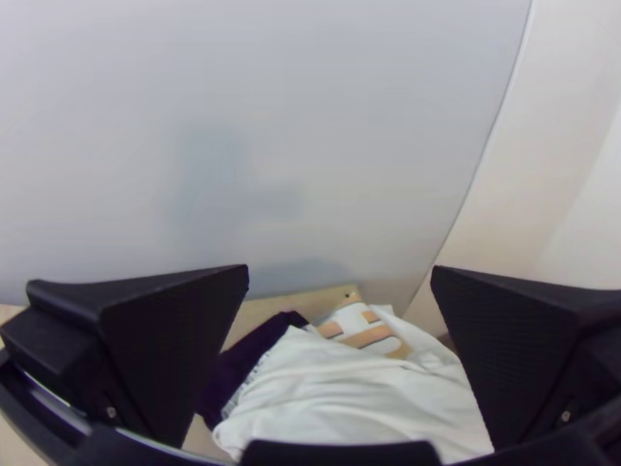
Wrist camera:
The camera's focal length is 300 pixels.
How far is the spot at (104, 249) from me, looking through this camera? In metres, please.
Close to 0.34 m.
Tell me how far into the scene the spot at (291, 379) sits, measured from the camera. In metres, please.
Its depth is about 0.23 m.
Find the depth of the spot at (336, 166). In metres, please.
The camera is 0.39 m from the spot at (336, 166).
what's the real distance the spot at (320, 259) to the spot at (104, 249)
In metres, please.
approx 0.35 m
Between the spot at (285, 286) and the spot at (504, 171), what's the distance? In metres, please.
~0.52 m
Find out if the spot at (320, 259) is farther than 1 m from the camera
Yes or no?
no
